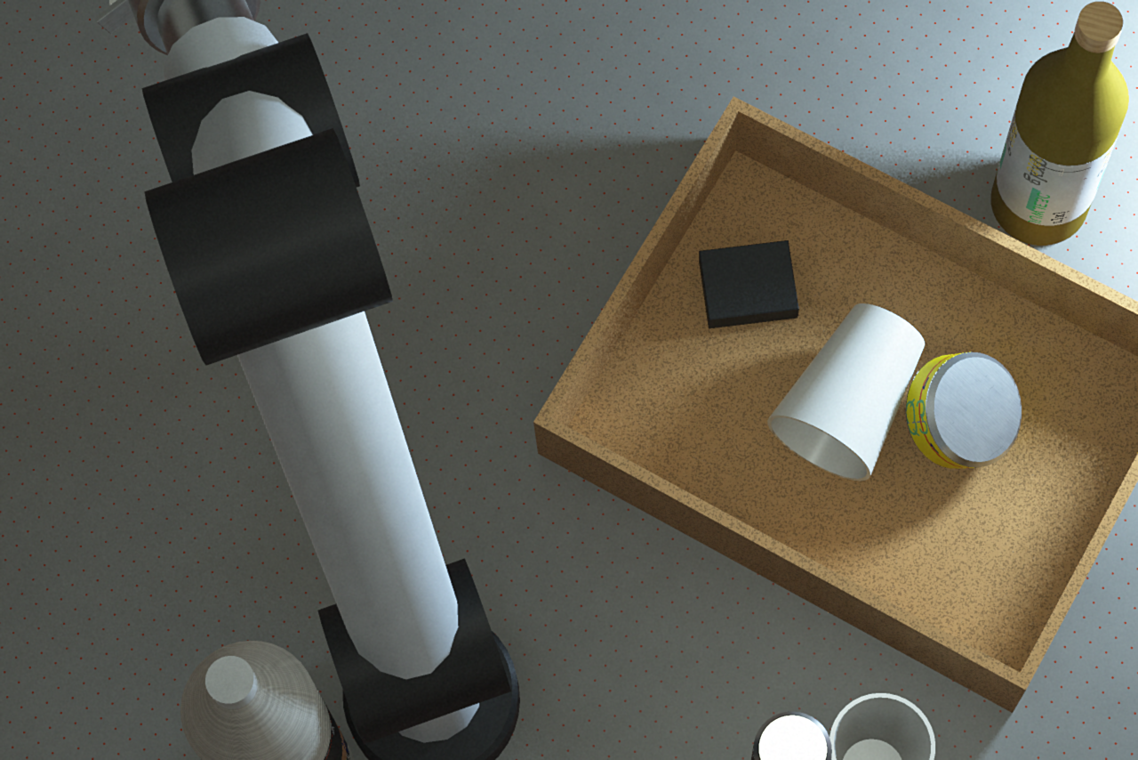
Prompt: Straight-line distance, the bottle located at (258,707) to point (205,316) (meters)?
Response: 0.38

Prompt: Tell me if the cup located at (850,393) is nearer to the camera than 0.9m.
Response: Nope

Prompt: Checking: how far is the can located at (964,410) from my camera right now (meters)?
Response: 1.93

